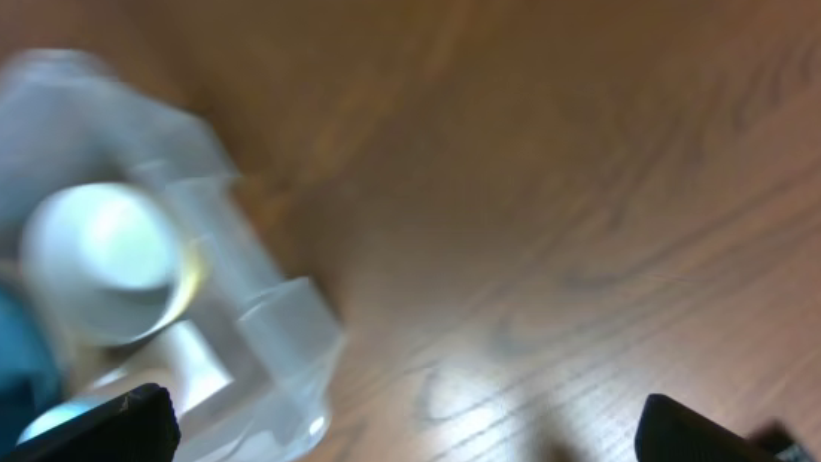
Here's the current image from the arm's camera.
What is the fingertip distance to the container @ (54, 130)?
A. 33.3 centimetres B. 51.3 centimetres
-> A
